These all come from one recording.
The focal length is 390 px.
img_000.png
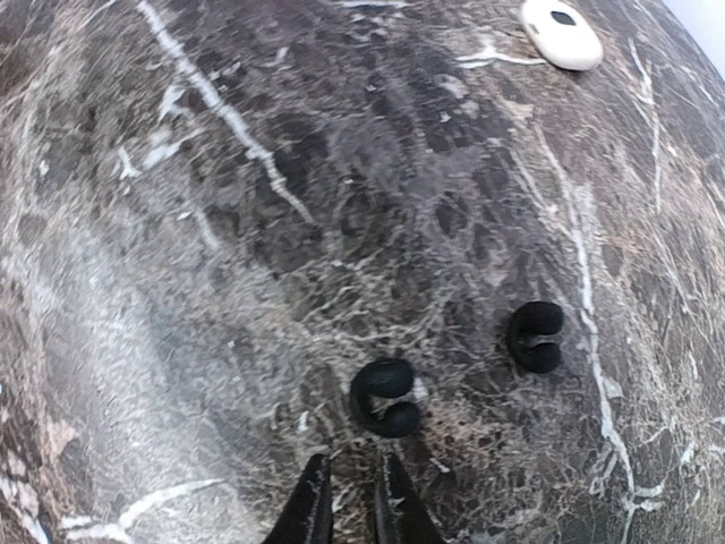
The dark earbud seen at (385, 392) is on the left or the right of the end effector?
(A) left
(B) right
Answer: B
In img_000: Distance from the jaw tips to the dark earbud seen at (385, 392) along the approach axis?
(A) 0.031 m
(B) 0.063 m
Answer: A
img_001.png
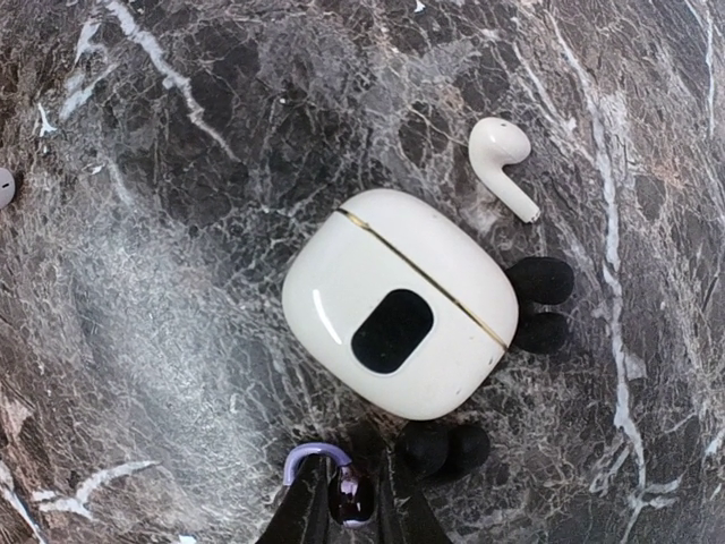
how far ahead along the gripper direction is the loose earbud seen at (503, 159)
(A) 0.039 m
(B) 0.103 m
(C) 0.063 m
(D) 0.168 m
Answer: A
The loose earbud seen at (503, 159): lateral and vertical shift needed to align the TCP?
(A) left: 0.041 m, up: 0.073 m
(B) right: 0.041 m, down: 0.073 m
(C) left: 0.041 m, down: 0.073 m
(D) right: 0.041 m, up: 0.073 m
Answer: D
